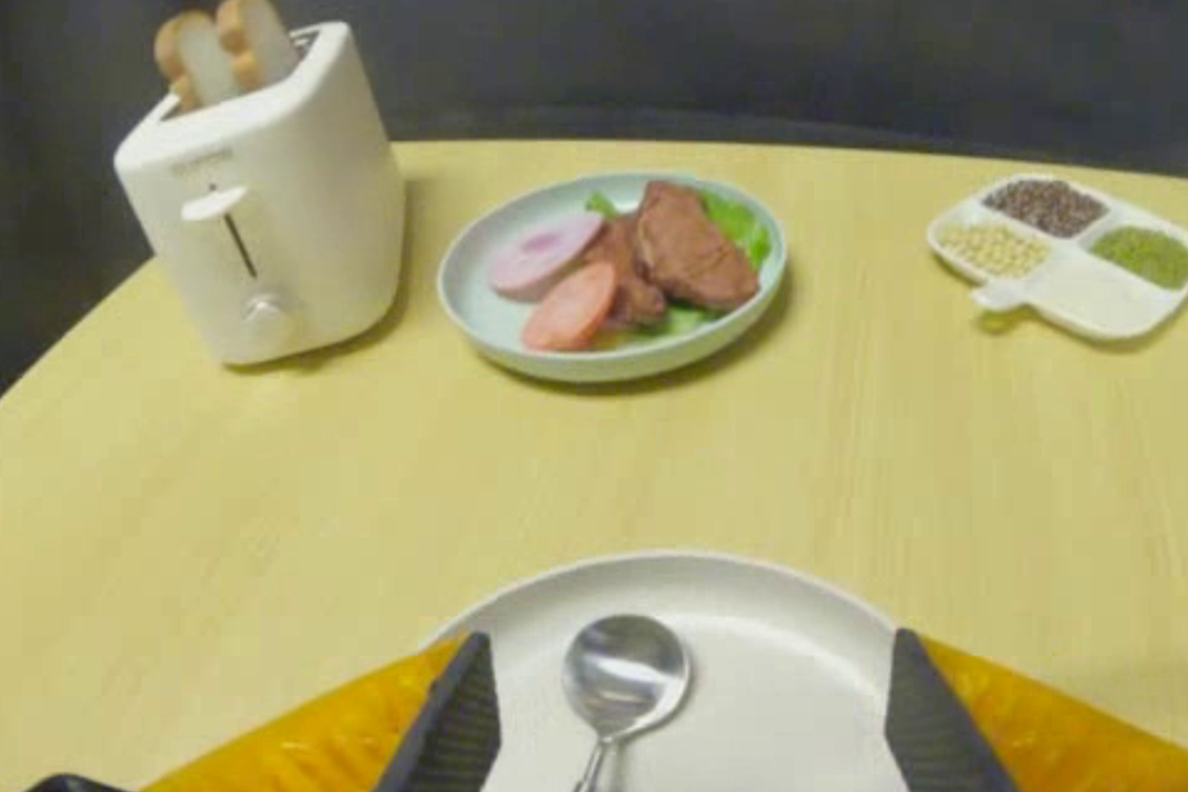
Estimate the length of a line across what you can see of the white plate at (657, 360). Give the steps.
Real span: about 21.5 cm
Edges: (436, 278), (783, 278)
Apparent span = 783 - 436 = 347 px
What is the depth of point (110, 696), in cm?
26.8
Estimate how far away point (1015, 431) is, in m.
0.378
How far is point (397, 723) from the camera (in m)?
0.105
